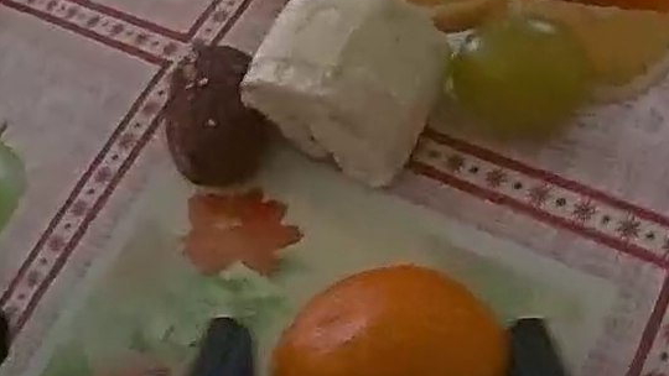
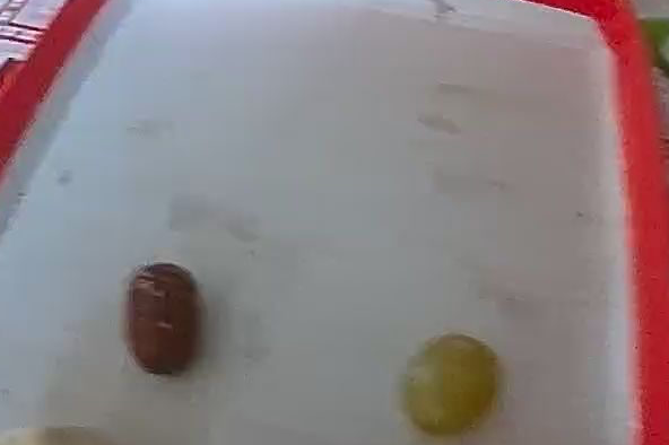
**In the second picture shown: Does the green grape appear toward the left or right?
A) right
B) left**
A

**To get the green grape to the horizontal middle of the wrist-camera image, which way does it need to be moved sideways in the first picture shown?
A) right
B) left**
B

